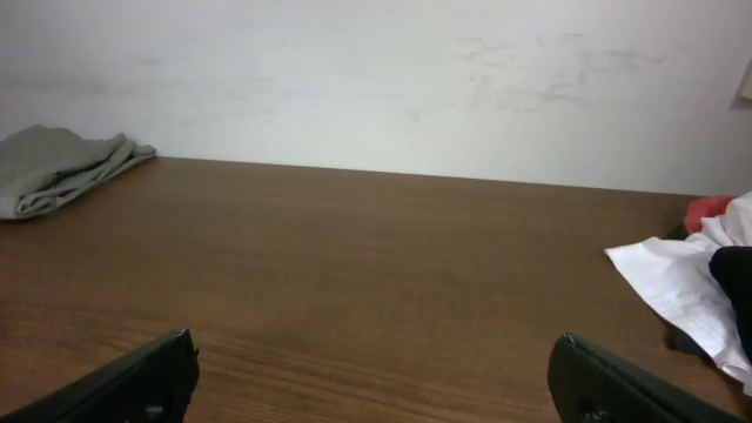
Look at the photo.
What is the separation between the fingertips and the white garment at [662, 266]? Answer in a sentence. The white garment is 421 mm away.
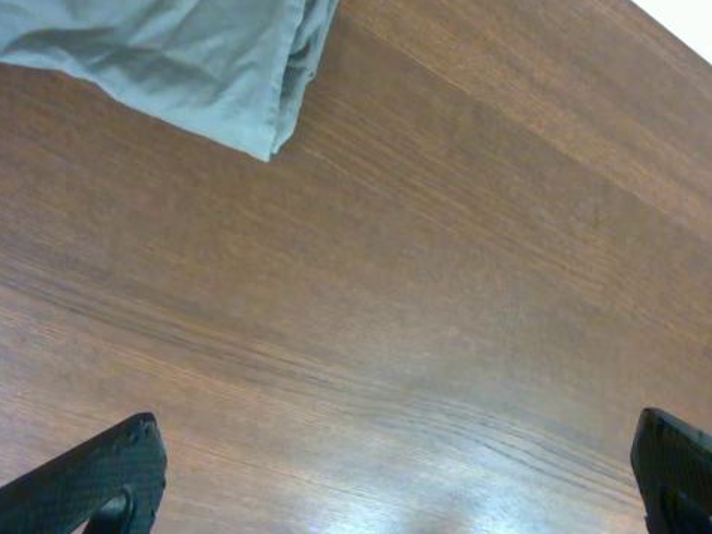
What is the separation between the fingertips and the cloth at [202, 57]? Answer in a sentence. The cloth at [202, 57] is 291 mm away.
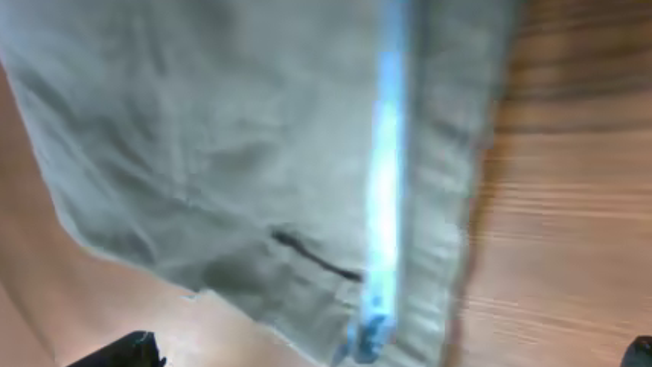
What is the separation between the fingertips and the cloth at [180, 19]? Answer in a sentence. The cloth is 192 mm away.
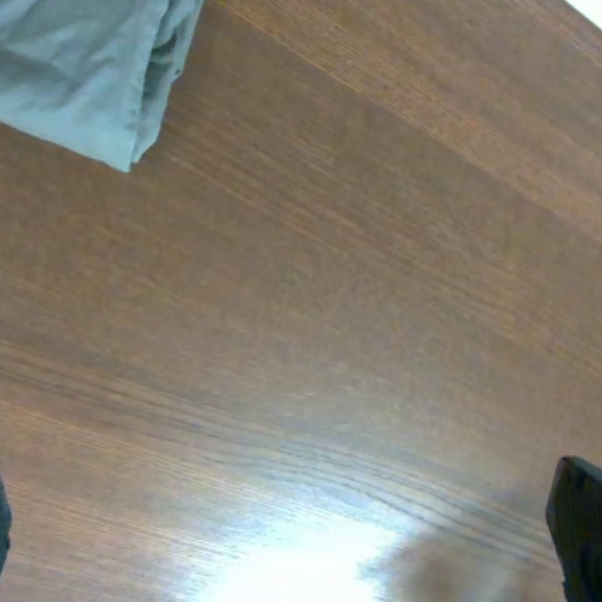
What is the separation between the fingertips and the cloth at [52, 52]? Answer in a sentence. The cloth at [52, 52] is 291 mm away.
